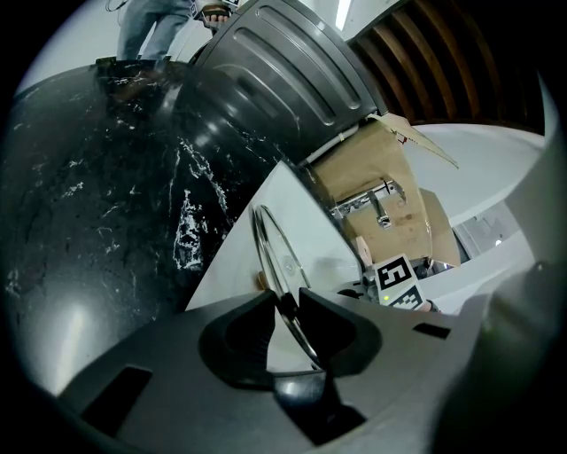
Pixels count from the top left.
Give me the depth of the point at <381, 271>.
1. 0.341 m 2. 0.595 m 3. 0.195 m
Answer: 3
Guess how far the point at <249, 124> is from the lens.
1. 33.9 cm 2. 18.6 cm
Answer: 2
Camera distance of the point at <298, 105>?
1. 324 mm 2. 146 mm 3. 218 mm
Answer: 1
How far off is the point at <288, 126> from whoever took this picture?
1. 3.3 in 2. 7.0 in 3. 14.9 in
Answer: 3
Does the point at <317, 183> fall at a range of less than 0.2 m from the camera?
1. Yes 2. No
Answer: 2
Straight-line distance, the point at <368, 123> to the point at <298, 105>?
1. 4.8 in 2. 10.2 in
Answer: 2
